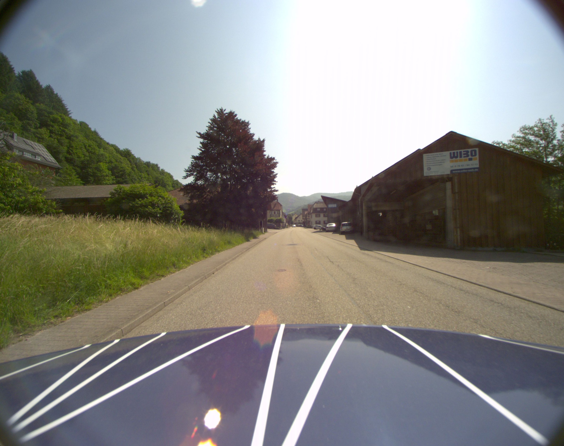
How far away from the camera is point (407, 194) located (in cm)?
1919

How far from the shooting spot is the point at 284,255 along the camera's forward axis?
34.1ft

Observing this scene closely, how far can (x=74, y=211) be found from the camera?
986 inches

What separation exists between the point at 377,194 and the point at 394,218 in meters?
23.1

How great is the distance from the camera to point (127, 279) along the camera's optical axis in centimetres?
477

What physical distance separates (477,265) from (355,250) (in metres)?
5.22

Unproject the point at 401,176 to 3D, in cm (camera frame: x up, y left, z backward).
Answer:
(338, -831, -1386)

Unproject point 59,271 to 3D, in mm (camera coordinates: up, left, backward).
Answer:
(-780, 3760, -3324)

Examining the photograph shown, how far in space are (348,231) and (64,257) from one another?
24.8 metres

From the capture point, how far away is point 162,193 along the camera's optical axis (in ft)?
78.6

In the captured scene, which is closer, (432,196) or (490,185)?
(490,185)

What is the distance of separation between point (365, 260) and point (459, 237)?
29.0 feet

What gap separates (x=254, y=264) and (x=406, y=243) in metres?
16.7

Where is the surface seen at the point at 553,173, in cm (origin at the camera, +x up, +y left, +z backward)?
(308, -1594, -1169)

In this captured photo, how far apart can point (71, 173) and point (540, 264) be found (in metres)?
92.3

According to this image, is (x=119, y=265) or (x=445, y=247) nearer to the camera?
(x=119, y=265)

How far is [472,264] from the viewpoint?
790 cm

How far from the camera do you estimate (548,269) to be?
7.33 m

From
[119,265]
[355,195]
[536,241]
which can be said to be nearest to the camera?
[119,265]

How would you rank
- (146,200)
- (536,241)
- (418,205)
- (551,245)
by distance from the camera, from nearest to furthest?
(536,241)
(551,245)
(418,205)
(146,200)

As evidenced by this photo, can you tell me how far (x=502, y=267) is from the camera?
736 cm

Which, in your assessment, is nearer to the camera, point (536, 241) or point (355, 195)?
point (536, 241)

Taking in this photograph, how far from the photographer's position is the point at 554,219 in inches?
529
